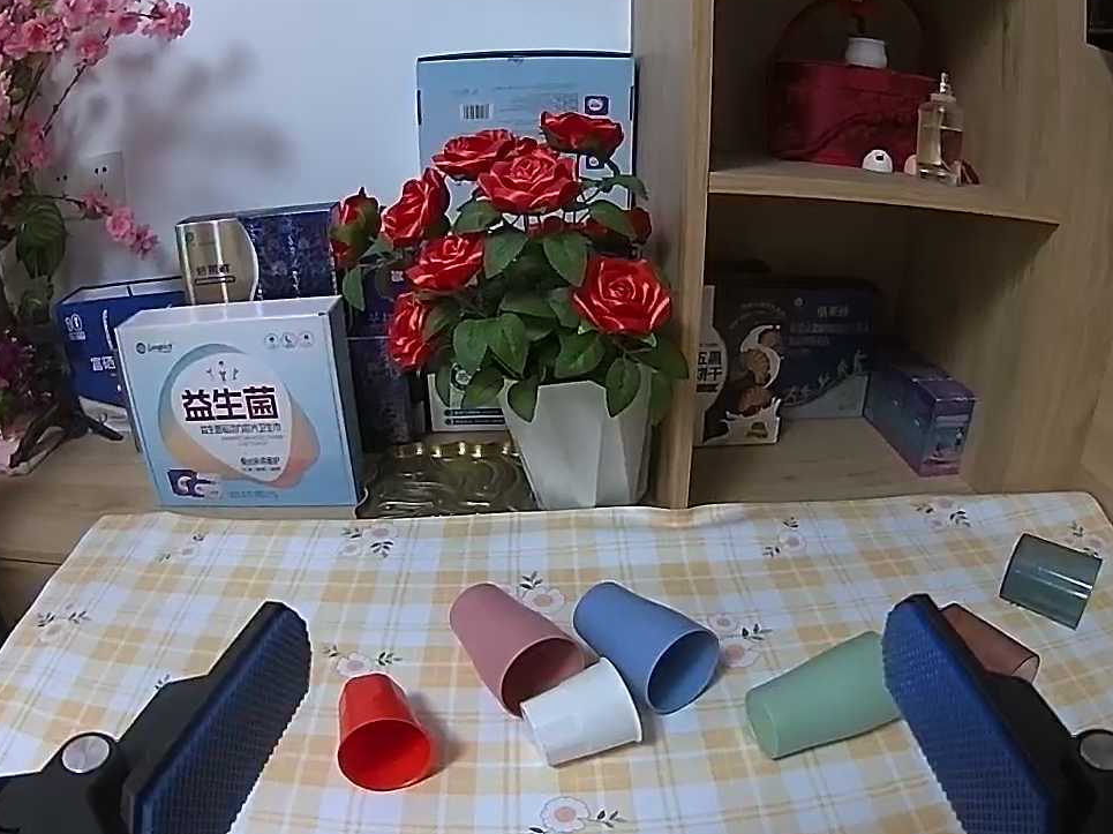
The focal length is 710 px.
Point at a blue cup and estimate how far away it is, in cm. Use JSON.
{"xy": [656, 645], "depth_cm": 47.4}
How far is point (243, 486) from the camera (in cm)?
77.5
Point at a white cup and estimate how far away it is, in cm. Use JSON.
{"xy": [580, 719], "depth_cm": 43.3}
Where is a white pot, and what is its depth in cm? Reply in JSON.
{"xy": [586, 458], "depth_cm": 70.9}
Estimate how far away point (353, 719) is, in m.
0.407
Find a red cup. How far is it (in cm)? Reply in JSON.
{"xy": [388, 750], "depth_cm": 44.0}
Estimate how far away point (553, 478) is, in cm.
73.4
